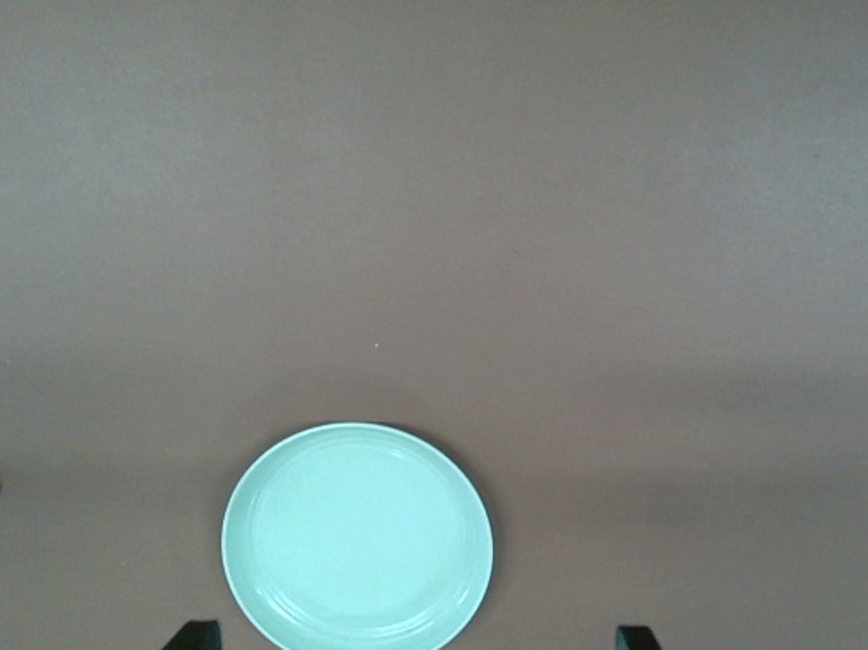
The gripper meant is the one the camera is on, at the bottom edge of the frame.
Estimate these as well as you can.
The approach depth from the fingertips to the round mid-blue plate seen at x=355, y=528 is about 33.6cm.
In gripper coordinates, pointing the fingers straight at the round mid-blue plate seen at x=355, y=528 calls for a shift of 7.2cm to the left and 7.9cm down.
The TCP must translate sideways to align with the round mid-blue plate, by 7.2cm to the left.
